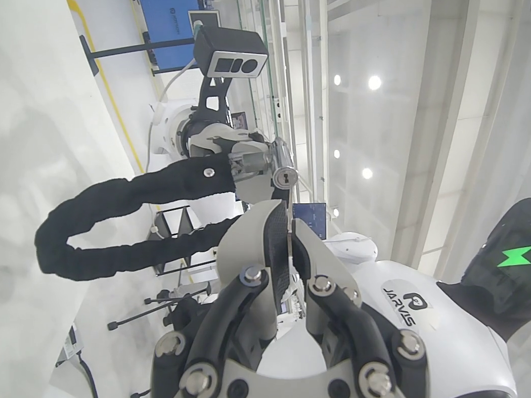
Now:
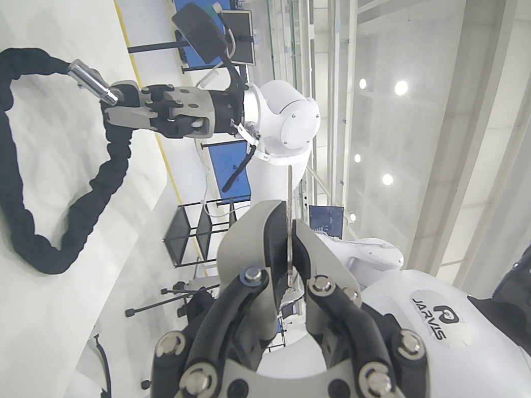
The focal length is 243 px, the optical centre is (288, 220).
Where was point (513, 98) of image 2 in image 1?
[481, 88]
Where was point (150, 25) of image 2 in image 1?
[116, 28]
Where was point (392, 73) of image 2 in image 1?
[365, 69]
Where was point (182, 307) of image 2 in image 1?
[167, 315]
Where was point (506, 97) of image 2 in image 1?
[474, 88]
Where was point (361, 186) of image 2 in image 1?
[342, 181]
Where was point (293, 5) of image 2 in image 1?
[263, 3]
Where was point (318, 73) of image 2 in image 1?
[292, 71]
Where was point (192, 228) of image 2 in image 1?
[173, 235]
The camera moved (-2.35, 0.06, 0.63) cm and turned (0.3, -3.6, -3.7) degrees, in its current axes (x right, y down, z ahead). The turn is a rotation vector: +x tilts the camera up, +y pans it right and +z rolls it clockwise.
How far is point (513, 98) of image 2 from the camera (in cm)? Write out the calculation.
Same point in image 1: (481, 88)
Lens distortion: too large to triangulate
Depth by eye ≈ 368.9 cm
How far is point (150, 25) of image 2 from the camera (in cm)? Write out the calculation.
Same point in image 1: (116, 28)
Lens distortion: too large to triangulate
Depth by eye ≈ 269.4 cm
